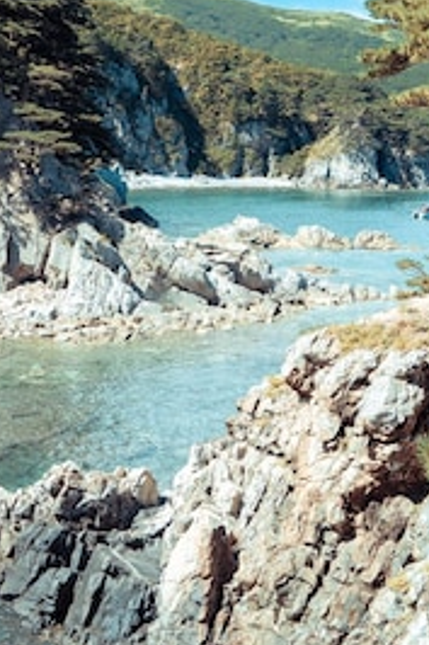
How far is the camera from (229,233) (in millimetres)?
69961

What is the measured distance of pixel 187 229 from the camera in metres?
79.6

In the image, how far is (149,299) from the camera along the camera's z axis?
44.2m

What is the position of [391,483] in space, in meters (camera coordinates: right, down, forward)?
(2.69, 2.37, 13.35)

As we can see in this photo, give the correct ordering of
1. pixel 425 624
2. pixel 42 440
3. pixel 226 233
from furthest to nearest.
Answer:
pixel 226 233, pixel 42 440, pixel 425 624

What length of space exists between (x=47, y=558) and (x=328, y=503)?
6.68 metres

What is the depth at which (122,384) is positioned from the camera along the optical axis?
106 ft

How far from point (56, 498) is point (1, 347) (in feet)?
60.2

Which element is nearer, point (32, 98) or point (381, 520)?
point (381, 520)

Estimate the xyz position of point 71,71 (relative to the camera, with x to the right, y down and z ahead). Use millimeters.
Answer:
(-8635, -15054, 50692)

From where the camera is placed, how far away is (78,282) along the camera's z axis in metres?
42.6

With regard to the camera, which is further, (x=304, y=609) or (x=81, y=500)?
(x=81, y=500)

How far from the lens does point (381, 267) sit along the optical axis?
200 ft

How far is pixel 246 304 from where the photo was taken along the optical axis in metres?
45.4

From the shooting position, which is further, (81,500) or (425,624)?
(81,500)

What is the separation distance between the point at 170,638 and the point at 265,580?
71.2 inches

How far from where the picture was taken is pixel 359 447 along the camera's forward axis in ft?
44.9

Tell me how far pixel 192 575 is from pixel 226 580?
0.57m

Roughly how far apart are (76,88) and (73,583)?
127 ft

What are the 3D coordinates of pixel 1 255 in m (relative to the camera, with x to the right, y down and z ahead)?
(-10.26, -3.42, 43.00)

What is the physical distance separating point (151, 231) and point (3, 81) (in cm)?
1179

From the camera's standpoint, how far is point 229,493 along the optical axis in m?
16.2

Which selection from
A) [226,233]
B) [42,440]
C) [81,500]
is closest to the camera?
[81,500]
